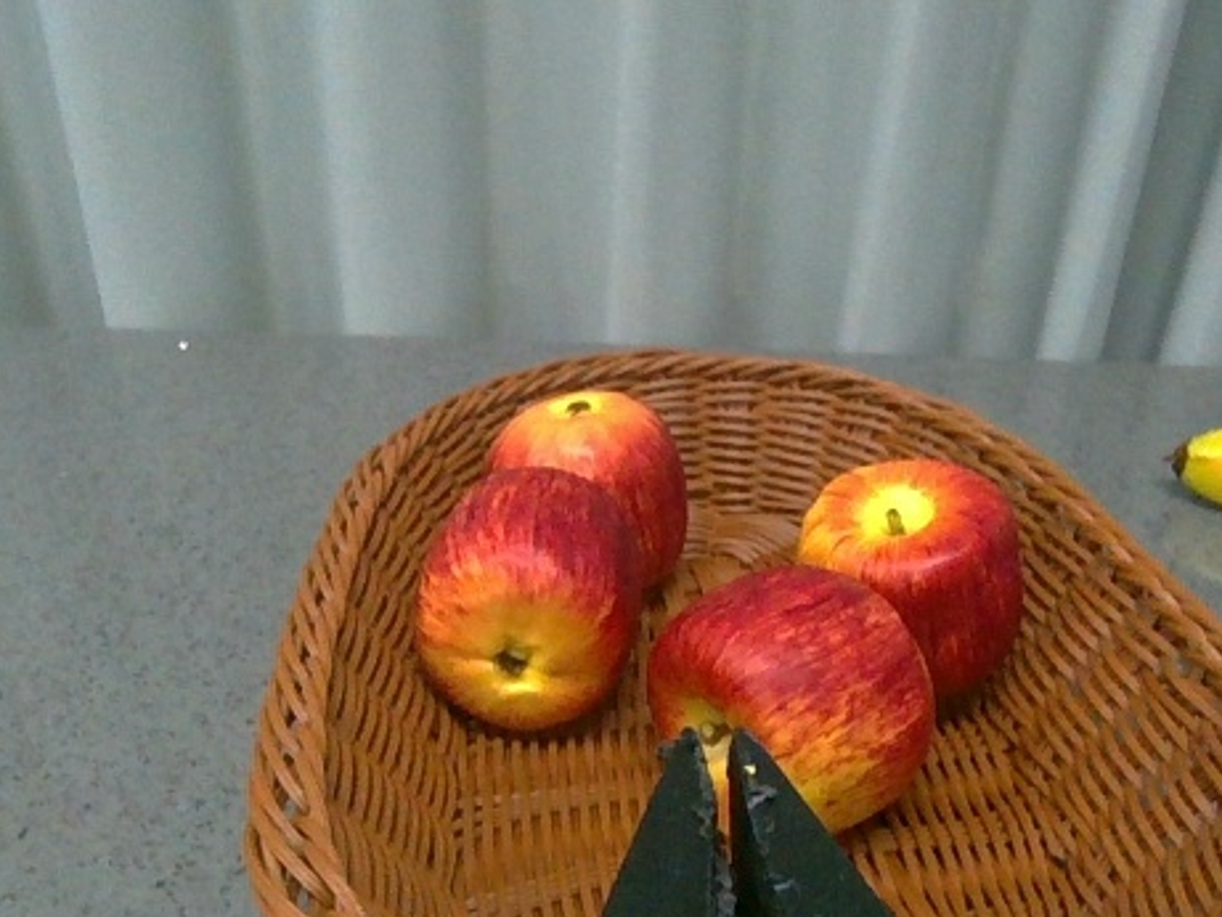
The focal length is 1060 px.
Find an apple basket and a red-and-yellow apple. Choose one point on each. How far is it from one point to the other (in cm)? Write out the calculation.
Apple basket: at (1125, 854), depth ≈ 25.6 cm
Red-and-yellow apple: at (531, 568), depth ≈ 28.0 cm
Offset in the image plane ≈ 16.1 cm
Depth offset = 28.0 − 25.6 = 2.4 cm
Distance = √(offset in the image plane² + depth offset²) = √(16.1² + 2.4²) = 16.3 cm
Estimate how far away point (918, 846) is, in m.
0.277
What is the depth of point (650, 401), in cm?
42.5
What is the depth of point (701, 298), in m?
0.639
